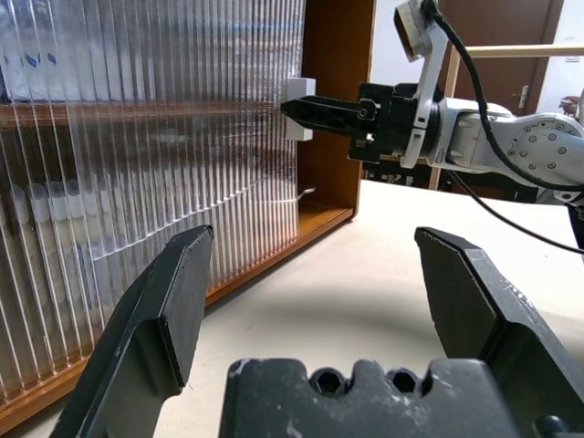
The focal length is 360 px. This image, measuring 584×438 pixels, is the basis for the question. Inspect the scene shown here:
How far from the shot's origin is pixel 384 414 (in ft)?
0.178

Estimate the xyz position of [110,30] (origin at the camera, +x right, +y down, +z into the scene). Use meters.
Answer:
(-0.095, -0.100, 0.187)

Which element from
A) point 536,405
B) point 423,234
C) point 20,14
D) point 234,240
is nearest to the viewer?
point 536,405

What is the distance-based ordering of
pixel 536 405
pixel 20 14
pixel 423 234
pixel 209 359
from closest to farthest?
pixel 536 405 < pixel 423 234 < pixel 20 14 < pixel 209 359

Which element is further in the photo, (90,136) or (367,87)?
(367,87)

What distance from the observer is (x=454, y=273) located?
8.5 cm

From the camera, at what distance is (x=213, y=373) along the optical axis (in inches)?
8.67

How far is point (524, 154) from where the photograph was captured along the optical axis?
27.9 centimetres

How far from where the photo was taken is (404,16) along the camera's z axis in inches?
10.77

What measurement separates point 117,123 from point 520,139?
28.6 cm

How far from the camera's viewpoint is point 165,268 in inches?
3.08

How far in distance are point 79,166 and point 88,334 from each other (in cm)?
10.0

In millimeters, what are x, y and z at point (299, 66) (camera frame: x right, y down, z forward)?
(7, -140, 327)

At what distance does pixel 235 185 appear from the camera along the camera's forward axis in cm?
29.1

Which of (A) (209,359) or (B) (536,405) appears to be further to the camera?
(A) (209,359)

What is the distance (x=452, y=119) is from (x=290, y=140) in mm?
141

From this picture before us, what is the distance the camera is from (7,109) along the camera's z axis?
0.522 feet

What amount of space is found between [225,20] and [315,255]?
23.8 cm

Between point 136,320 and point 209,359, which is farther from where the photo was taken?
point 209,359

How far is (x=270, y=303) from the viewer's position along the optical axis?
0.296 m

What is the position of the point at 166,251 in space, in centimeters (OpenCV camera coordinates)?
(-3.0, 0.8, 8.5)

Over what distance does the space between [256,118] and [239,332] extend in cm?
17.0
